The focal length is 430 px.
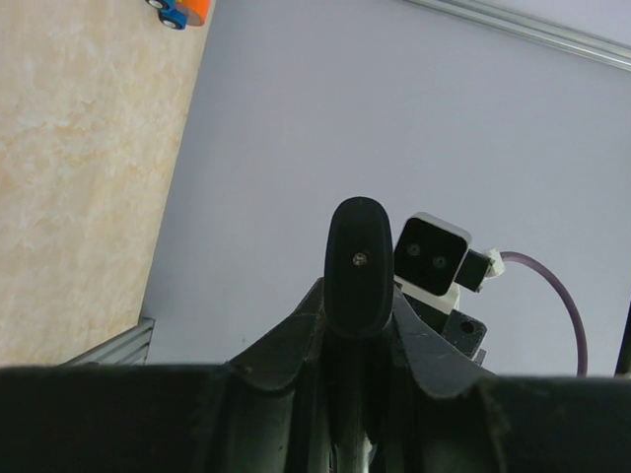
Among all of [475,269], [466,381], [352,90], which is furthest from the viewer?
[352,90]

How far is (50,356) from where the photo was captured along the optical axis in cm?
51.6

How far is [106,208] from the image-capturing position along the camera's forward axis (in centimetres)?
56.3

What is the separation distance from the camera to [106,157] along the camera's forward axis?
532 mm

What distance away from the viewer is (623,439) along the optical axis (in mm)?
30

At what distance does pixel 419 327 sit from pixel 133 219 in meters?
0.62

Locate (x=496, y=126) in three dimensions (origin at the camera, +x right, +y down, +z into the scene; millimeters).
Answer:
(365, -222, 825)

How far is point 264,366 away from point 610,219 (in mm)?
979

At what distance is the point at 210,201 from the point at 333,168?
0.24 meters

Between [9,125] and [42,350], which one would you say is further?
[42,350]

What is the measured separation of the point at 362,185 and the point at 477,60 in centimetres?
34.5

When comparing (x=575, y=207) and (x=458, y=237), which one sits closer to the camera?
(x=458, y=237)

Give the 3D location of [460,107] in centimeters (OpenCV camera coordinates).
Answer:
(29.0, -25.7, 82.4)

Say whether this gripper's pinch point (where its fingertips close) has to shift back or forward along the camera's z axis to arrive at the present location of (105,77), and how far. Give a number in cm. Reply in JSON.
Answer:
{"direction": "forward", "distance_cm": 33.7}

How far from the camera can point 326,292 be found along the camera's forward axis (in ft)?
0.30

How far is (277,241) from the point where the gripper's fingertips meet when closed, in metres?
0.68

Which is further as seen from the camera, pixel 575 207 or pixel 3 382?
pixel 575 207

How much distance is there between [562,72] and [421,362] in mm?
958

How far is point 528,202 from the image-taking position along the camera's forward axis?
829 mm

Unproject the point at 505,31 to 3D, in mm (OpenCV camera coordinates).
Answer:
(380, -412, 814)

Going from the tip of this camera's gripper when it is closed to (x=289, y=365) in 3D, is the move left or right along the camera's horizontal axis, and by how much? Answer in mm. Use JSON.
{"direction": "left", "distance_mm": 19}

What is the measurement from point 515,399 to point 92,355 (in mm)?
686

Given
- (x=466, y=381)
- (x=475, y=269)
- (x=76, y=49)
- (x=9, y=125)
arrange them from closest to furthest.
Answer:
1. (x=466, y=381)
2. (x=475, y=269)
3. (x=9, y=125)
4. (x=76, y=49)

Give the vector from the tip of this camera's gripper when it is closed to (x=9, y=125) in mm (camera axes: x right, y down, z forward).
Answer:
(-263, -110, 222)

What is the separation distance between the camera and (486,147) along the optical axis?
2.710ft

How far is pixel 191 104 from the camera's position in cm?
81.9

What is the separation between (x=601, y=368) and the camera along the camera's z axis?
83.4cm
